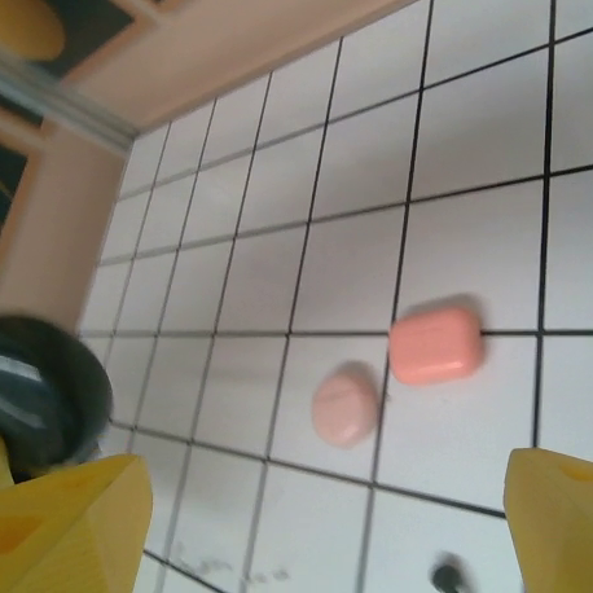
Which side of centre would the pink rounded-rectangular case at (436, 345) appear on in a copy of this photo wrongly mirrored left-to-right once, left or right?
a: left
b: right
a
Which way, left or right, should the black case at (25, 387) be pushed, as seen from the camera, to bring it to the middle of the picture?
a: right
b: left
a
